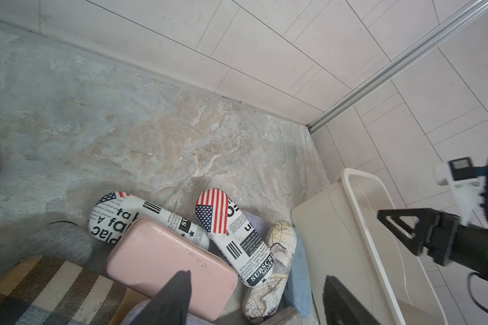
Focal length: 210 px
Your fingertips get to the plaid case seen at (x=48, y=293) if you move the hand 180 millimetres left, 88 millimetres down and 48 millimetres forward.
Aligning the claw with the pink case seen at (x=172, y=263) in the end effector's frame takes 107 millimetres left and 137 millimetres down.
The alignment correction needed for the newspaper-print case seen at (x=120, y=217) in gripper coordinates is 170 millimetres left and 89 millimetres down.
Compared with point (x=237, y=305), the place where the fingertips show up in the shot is higher.
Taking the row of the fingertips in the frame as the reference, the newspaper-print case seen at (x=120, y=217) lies above it.
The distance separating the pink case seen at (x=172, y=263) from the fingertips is 208 millimetres.
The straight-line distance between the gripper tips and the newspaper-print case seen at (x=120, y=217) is 236 millimetres.
